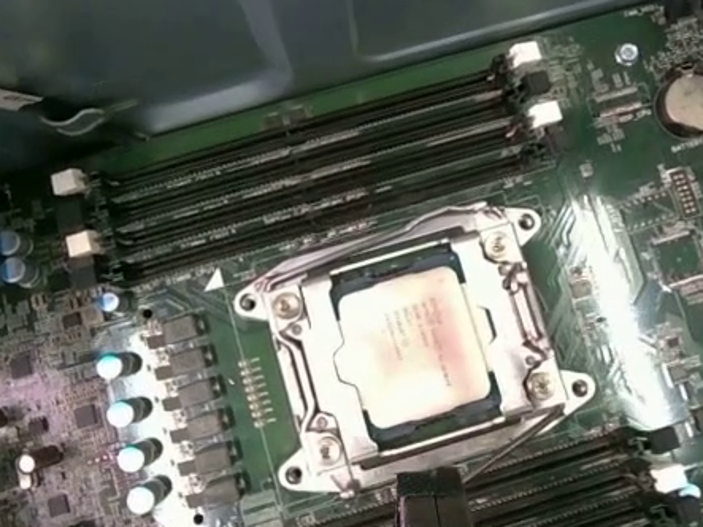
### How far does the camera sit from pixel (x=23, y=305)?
21.0 centimeters

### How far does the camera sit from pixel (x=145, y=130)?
21.4 centimeters

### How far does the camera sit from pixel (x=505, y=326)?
19.5 centimeters

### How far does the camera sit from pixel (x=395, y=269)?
20.1 centimeters

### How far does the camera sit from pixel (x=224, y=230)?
20.9 centimeters

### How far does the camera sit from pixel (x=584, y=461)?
19.2 centimeters

